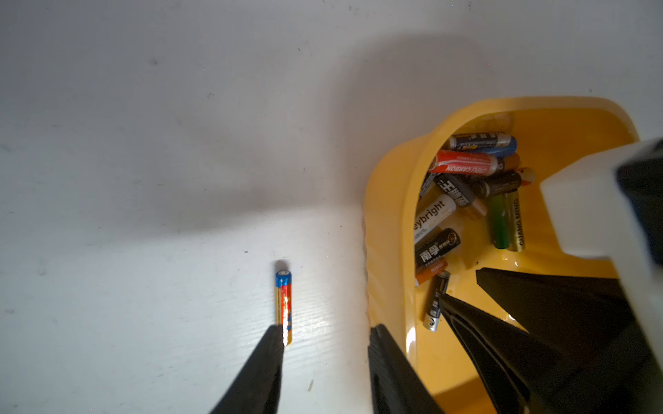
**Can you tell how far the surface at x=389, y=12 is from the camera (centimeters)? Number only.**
14.6

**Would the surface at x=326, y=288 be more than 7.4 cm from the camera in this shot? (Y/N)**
Y.

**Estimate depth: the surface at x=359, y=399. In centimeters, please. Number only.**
17.4

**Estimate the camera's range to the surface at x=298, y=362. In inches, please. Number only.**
6.2

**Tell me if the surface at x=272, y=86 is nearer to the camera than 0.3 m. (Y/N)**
Y.

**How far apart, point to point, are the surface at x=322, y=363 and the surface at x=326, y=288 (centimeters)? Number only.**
5.2

